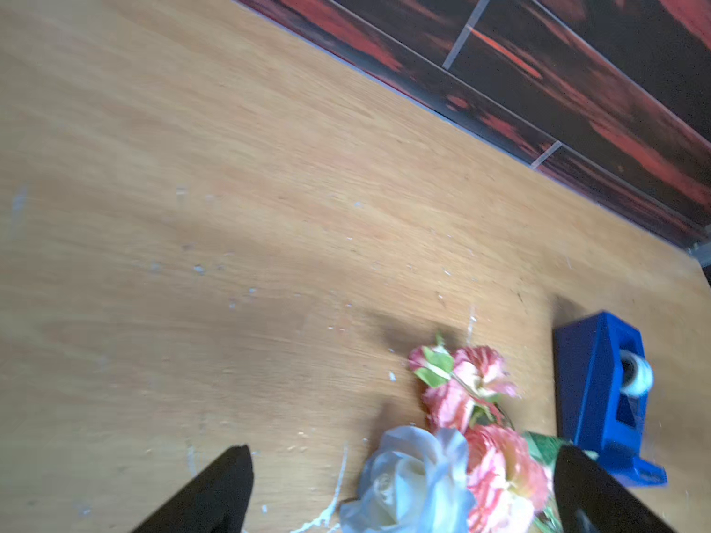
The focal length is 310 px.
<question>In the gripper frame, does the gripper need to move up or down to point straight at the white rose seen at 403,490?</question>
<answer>down</answer>
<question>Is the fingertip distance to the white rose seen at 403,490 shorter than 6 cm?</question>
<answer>no</answer>
